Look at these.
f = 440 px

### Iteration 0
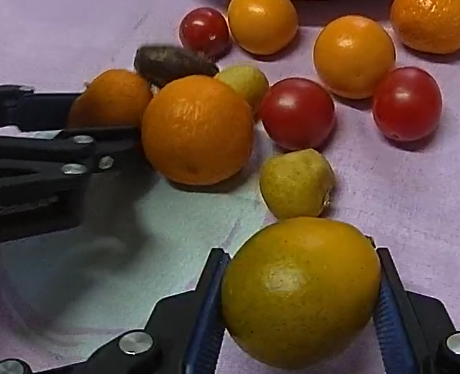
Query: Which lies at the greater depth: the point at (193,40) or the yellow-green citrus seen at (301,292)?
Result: Looking at the point at (193,40) and the yellow-green citrus seen at (301,292), the one further back is the point at (193,40).
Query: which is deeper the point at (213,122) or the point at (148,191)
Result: Between the point at (213,122) and the point at (148,191), the object deeper in the scene is the point at (148,191).
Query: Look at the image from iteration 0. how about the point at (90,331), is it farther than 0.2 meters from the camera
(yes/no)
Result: no
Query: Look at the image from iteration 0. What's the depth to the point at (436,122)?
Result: The point at (436,122) lies at roughly 0.159 meters from the camera.

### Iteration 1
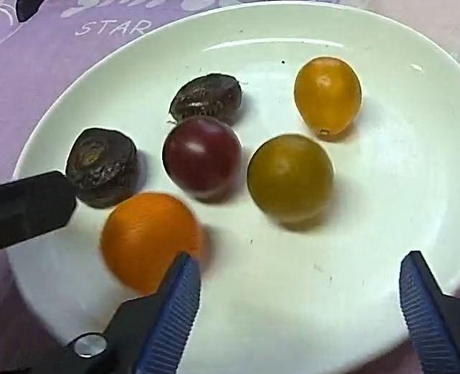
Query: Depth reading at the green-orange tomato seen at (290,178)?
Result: The green-orange tomato seen at (290,178) lies at roughly 0.176 meters from the camera.

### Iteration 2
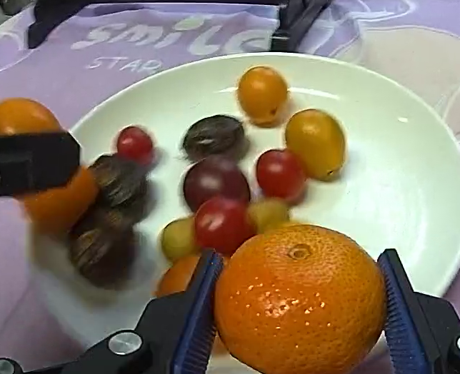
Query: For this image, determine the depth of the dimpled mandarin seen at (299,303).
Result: The depth of the dimpled mandarin seen at (299,303) is 0.095 meters.
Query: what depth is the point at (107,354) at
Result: The point at (107,354) is at a depth of 0.080 meters.
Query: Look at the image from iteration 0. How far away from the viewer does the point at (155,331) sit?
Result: Looking through the camera, the point at (155,331) is about 0.086 meters away.
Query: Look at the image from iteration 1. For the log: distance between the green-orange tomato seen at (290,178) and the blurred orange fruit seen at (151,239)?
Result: The green-orange tomato seen at (290,178) and the blurred orange fruit seen at (151,239) sit about 0.061 meters from each other.
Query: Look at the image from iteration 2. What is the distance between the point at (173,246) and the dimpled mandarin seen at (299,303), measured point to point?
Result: Taking depth into account, the point at (173,246) and the dimpled mandarin seen at (299,303) are 0.132 meters apart.
